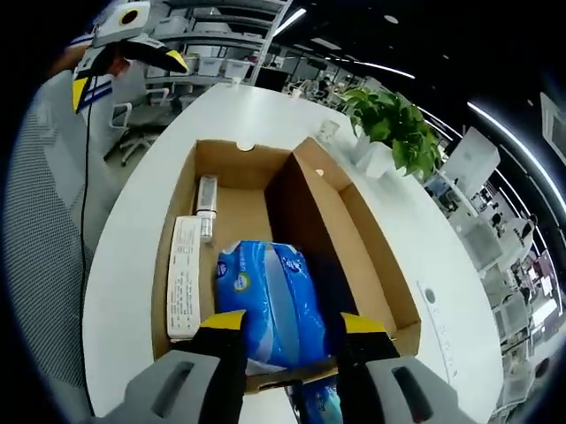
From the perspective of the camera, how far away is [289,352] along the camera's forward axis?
0.420ft

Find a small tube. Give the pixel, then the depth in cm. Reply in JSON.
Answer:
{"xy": [206, 205], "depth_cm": 22.8}

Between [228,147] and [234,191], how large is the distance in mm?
80

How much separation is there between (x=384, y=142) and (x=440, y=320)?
0.501 metres

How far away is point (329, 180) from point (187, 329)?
33.4cm

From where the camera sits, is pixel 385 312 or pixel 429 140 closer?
pixel 385 312

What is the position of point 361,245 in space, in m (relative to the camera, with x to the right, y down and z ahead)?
(0.113, 0.029, 0.291)

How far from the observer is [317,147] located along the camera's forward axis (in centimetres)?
29.3

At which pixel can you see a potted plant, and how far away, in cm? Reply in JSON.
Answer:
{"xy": [393, 124], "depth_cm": 41.0}

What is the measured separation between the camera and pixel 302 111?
912mm

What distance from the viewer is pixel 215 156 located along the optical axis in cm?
25.1

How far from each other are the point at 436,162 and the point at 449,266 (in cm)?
33.7

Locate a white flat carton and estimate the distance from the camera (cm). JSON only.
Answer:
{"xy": [184, 276], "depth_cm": 13.1}

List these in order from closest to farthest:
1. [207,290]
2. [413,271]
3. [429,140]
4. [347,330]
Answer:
[347,330], [207,290], [413,271], [429,140]

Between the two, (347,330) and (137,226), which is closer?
(347,330)

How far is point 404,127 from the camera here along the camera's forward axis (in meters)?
0.405

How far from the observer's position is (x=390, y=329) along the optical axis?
0.208m

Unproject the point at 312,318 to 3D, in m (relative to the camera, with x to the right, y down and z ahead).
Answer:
(0.019, 0.083, 0.157)

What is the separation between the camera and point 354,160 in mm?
600

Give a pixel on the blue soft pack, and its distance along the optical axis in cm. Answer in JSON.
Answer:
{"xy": [266, 296], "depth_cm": 14.9}

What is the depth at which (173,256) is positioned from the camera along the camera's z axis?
0.448 ft
